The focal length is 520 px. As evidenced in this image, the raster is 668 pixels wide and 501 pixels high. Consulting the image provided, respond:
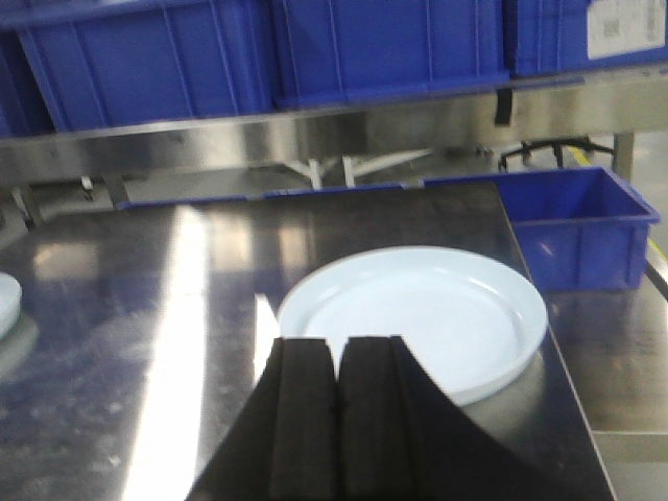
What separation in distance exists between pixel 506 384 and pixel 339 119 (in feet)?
1.269

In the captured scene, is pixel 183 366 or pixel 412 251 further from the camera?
pixel 412 251

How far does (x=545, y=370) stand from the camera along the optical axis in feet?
1.072

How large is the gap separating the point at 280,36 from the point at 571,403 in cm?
60.6

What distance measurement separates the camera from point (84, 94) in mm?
724

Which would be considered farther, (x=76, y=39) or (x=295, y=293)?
(x=76, y=39)

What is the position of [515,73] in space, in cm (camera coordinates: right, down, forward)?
(24.8, -21.8, 70.7)

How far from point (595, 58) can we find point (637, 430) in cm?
54.3

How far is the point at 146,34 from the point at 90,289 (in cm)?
35.1

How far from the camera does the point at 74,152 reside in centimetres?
67.8

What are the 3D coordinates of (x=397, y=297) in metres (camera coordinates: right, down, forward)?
(0.051, 0.051, 0.412)

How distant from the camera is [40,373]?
15.50 inches

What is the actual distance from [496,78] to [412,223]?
289mm

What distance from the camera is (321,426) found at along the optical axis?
0.086 m

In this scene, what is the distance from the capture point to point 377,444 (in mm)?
81

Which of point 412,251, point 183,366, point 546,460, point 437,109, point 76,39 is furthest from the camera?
point 76,39

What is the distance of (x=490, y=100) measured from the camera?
1.941ft

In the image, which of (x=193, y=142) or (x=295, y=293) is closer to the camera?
(x=295, y=293)

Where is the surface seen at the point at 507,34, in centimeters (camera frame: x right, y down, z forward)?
(23.5, -26.7, 69.8)

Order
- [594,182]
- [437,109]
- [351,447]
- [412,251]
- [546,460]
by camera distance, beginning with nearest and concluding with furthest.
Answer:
[351,447] → [546,460] → [412,251] → [437,109] → [594,182]

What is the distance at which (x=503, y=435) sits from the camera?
28.3 cm

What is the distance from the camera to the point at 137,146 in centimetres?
66.1

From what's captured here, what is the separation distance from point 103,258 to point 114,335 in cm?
18.1
